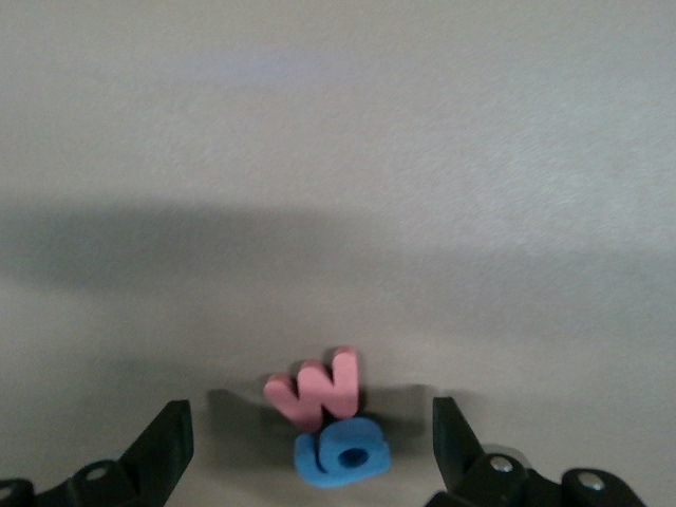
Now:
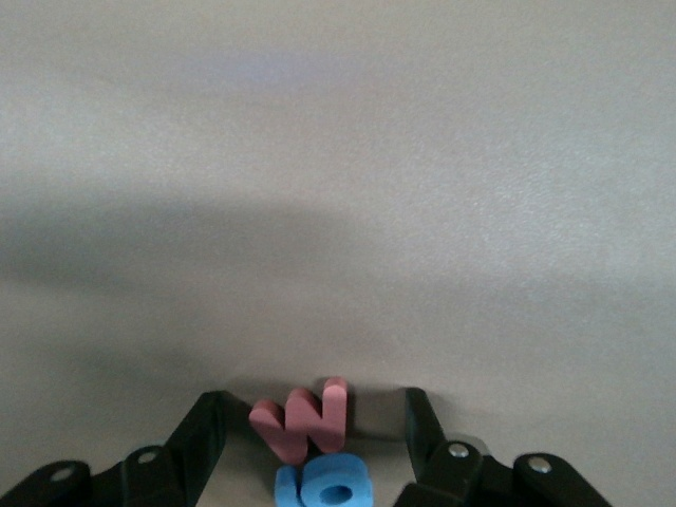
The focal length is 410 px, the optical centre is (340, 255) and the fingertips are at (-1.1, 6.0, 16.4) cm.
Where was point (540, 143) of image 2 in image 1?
[525, 99]
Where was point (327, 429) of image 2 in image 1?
[340, 395]
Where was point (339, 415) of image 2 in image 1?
[351, 381]
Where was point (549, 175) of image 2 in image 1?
[538, 131]
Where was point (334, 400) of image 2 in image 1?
[344, 368]
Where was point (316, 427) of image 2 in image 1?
[329, 394]
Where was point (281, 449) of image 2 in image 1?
[297, 417]
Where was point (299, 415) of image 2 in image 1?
[311, 385]
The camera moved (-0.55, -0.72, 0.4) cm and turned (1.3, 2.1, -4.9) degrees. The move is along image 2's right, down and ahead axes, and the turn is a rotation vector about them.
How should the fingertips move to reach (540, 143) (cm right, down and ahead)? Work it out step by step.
Same point in image 1: (525, 99)
Lens distortion: small
Corrected for the turn = (525, 99) rotated by (-1.3, -2.1, 4.9) degrees = (518, 127)
Parallax in x = 518 - 540 = -22 px
Pixels from centre = 518 - 340 = 178 px
Depth = (focal length * move right - pixels from centre * move ahead) / parallax = (410 * (-0.55) - 178 * 0.4) / (-22) = (-225.5 - 71.2) / (-22) = -296.7 / (-22) = 13.5 cm
Right of the camera = (x - centre x) * depth / focal length = (540 - 340) * 13.5 / 410 = 6.6 cm
Down from the camera = (y - centre y) * depth / focal length = (143 - 255) * 13.5 / 410 = -3.7 cm
Offset = (right, down, depth) - fingertips = (6.6, -3.7, 13.5) - (-1.1, 6.0, 16.4) = (7.7, -9.7, -2.9) cm
Would closing now pinch that exact spot? no
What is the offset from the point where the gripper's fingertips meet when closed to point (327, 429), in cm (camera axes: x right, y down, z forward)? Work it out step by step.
Same point in image 1: (340, 395)
Lens distortion: small
Corrected for the turn = (340, 395) rotated by (-1.3, -2.1, 4.9) degrees = (312, 404)
Parallax in y = 404 - 429 = -25 px
Pixels from centre = 404 - 255 = 149 px
Depth = (focal length * move down - pixels from centre * move ahead) / parallax = (410 * (-0.72) - 149 * 0.4) / (-25) = (-295.2 - 59.6) / (-25) = -354.8 / (-25) = 14.2 cm
Right of the camera = (x - centre x) * depth / focal length = (327 - 340) * 14.2 / 410 = -0.5 cm
Down from the camera = (y - centre y) * depth / focal length = (429 - 255) * 14.2 / 410 = 6.0 cm
Offset = (right, down, depth) - fingertips = (-0.5, 6.0, 14.2) - (-1.1, 6.0, 16.4) = (0.6, 0.0, -2.2) cm
Would closing now pinch that exact spot? yes
